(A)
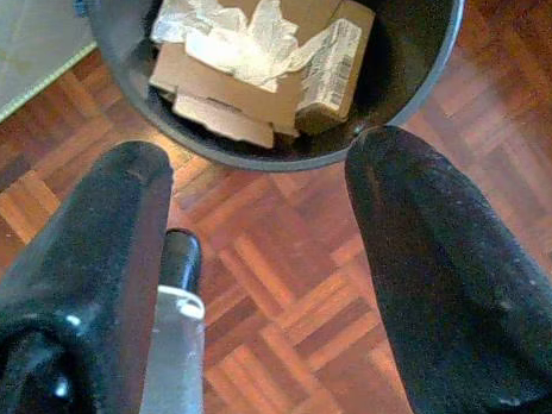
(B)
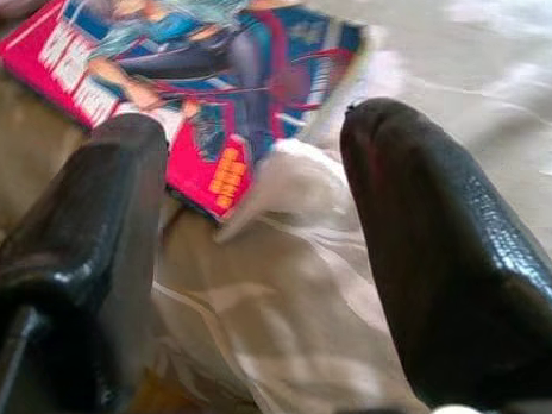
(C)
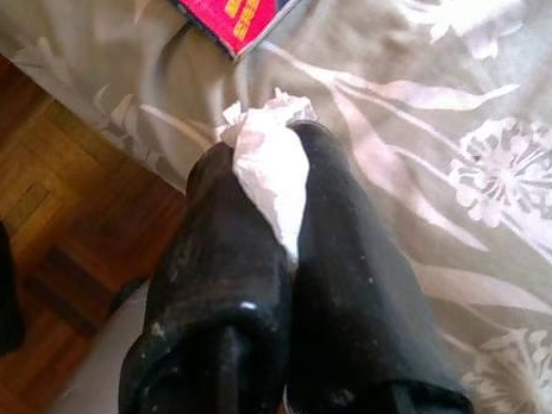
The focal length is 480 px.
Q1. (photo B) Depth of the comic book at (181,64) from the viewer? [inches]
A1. 12.0 inches

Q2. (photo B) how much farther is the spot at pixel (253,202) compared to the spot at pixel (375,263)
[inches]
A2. 6.4 inches

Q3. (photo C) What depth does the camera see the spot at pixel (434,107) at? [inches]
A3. 9.6 inches

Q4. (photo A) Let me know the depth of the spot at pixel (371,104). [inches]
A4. 17.3 inches

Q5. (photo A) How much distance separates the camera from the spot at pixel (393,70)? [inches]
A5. 17.3 inches

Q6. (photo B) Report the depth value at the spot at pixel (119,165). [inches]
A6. 2.8 inches

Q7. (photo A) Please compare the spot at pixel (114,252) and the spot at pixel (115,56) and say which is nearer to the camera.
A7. The spot at pixel (114,252)

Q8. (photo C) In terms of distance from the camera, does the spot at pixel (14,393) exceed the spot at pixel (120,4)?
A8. Yes

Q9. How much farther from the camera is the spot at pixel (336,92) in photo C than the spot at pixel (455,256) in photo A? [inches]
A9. 6.9 inches

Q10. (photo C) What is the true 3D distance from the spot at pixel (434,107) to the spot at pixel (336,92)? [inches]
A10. 2.0 inches

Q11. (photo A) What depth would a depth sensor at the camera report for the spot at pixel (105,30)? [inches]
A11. 14.7 inches

